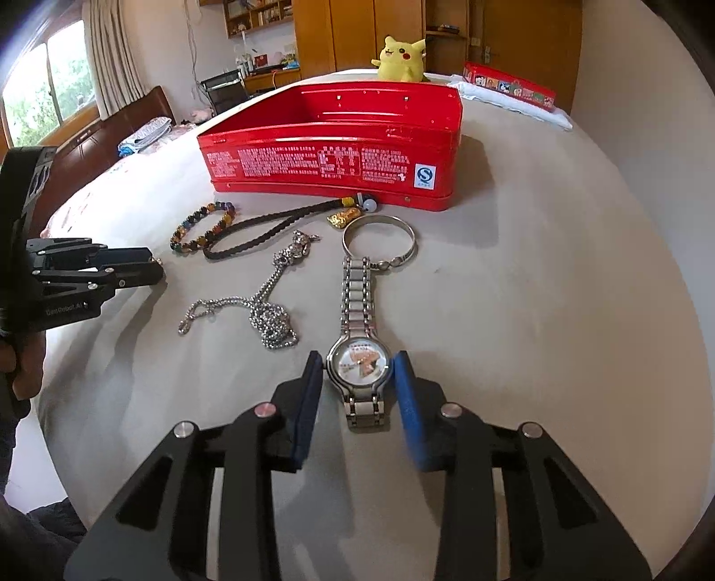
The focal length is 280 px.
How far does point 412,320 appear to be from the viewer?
0.145 meters

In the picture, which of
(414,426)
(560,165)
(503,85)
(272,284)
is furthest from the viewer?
(503,85)

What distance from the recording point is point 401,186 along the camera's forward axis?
196mm

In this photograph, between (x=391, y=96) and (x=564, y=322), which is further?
(x=391, y=96)

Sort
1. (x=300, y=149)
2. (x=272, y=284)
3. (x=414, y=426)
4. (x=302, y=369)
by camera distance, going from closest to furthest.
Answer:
(x=414, y=426) < (x=302, y=369) < (x=272, y=284) < (x=300, y=149)

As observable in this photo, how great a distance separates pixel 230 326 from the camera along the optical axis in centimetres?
14.7

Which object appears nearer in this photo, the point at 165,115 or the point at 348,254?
the point at 348,254

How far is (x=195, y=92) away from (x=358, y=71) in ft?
7.755

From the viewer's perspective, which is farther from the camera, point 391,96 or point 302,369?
point 391,96

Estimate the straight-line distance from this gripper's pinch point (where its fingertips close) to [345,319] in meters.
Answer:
0.027

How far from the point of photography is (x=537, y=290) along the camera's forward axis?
0.496ft

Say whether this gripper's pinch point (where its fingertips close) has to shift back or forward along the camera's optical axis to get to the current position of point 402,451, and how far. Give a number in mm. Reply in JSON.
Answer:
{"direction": "back", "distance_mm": 26}

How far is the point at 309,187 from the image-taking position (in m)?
0.221

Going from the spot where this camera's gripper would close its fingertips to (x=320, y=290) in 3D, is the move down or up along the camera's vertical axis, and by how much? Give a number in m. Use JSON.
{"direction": "up", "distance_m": 0.038}

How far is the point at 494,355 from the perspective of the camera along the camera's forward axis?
0.128 m

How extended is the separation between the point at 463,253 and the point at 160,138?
2491 mm

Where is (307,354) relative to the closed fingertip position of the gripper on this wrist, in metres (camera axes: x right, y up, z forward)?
(-0.027, 0.006, 0.006)

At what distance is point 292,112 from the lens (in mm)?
343

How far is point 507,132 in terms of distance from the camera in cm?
34.5

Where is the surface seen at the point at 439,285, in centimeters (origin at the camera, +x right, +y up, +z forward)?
(4.8, 0.5, 15.8)

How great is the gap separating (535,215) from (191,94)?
10.719 ft

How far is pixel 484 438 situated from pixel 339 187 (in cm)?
20.4

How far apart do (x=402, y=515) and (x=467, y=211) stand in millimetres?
209

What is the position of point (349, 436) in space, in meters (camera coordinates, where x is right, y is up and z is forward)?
(-0.004, -0.063, 0.109)

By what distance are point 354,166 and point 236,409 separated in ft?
0.595

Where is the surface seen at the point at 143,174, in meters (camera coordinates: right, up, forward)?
(-0.391, 0.214, 0.349)

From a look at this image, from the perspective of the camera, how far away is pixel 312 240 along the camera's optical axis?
7.41 inches
